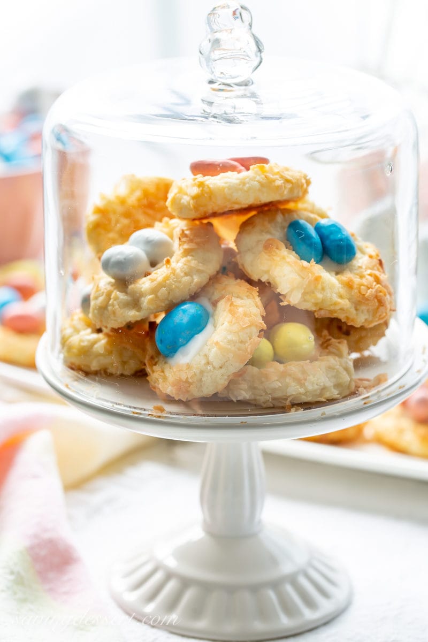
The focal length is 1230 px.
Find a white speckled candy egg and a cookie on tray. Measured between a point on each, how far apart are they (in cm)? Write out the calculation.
White speckled candy egg: at (125, 262), depth: about 40.2 cm
Cookie on tray: at (311, 276), depth: about 39.1 cm
Difference across the image: about 6.0 cm
Depth difference = 40.2 - 39.1 = 1.1 cm
Total distance = sqrt(difference across the image^2 + depth difference^2) = sqrt(6.0^2 + 1.1^2) = 6.1 cm
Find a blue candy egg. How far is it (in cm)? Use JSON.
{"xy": [180, 327], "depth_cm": 38.5}
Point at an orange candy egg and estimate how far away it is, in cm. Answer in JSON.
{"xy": [215, 167], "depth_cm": 40.1}
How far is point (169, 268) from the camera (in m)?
0.394
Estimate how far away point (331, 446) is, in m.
0.527
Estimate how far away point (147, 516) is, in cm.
50.9
